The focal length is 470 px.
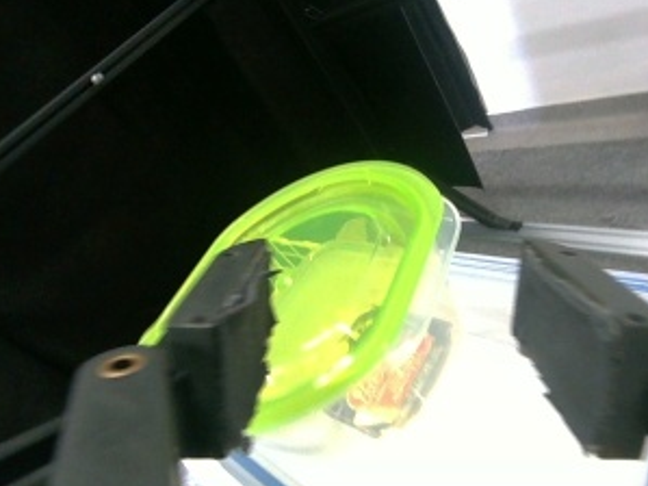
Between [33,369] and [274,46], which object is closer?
[33,369]

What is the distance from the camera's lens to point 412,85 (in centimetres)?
130.3

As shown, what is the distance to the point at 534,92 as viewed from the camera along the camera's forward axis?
1.692 metres

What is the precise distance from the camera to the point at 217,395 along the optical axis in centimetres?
7.4

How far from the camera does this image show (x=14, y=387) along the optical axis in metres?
1.110

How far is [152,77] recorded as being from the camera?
1.172 metres

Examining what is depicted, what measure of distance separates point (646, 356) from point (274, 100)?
4.338 ft

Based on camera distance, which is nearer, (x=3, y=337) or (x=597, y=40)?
(x=3, y=337)

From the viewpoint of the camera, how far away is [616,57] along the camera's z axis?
4.667ft

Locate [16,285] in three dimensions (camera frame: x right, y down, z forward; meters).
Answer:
(-0.684, 0.094, 1.090)

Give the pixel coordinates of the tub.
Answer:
(352, 280)

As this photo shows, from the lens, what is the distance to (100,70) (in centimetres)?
106.5

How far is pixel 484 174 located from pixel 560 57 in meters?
0.467

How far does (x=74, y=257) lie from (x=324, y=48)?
0.834 m

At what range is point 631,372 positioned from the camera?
66 mm

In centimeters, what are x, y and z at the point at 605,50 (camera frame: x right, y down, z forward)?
(89.0, -60.7, 142.7)

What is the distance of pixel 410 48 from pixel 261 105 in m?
0.427
